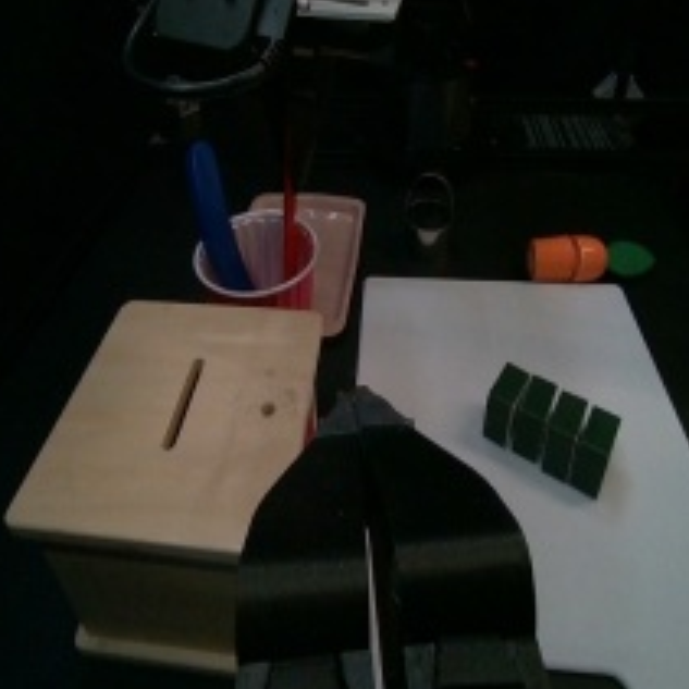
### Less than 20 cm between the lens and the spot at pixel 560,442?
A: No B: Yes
A

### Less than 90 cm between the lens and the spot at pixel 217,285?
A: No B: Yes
B

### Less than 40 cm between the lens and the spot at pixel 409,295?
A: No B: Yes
A

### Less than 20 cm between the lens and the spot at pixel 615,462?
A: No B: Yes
A

